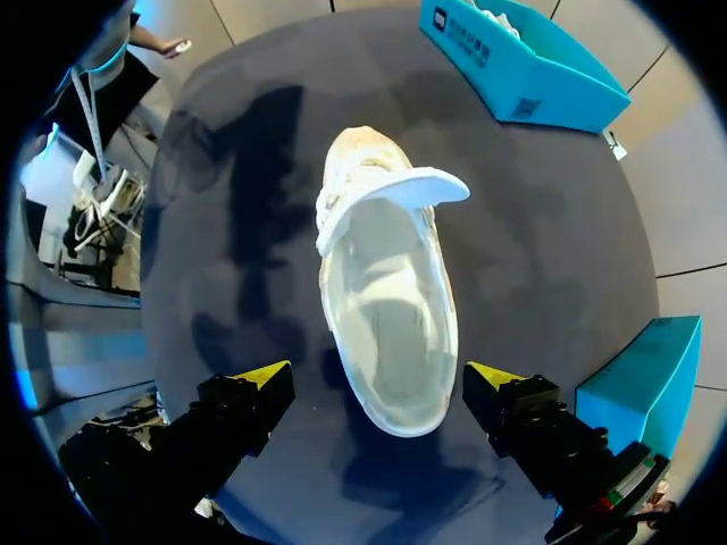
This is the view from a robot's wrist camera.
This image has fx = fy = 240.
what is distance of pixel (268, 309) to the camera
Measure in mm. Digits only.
251
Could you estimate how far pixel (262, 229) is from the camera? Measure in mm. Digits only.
261
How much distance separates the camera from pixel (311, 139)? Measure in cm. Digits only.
27.4
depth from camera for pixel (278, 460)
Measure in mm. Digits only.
228
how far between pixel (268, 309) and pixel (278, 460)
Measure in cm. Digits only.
20.7
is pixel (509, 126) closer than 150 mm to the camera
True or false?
false
